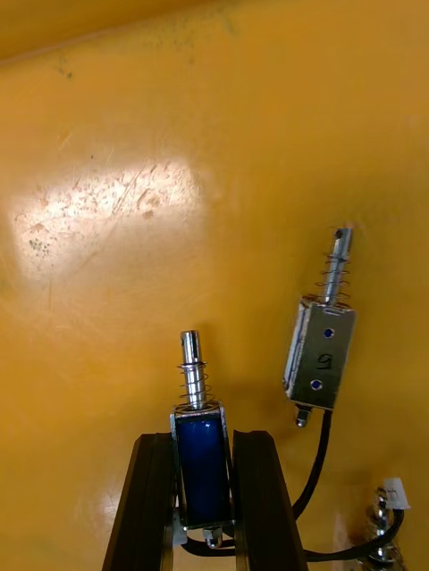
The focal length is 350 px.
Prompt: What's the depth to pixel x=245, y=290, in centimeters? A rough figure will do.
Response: ~11 centimeters.

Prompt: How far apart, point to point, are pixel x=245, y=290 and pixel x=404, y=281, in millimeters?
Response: ~50 millimeters.

